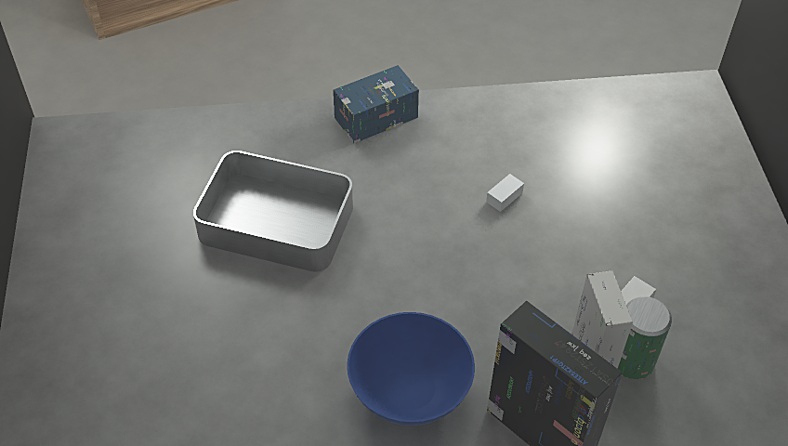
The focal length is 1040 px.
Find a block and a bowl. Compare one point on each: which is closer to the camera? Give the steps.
Block: at (505, 192), depth ~ 171.2 cm
Bowl: at (411, 368), depth ~ 152.0 cm
Compare the depths: 152.0 < 171.2
Closer to the camera: bowl
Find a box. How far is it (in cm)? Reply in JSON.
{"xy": [603, 317], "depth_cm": 135.8}
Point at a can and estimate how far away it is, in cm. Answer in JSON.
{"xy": [645, 336], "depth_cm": 142.8}
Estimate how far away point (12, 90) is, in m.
1.73
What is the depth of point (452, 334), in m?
1.50
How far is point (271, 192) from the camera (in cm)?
173.5
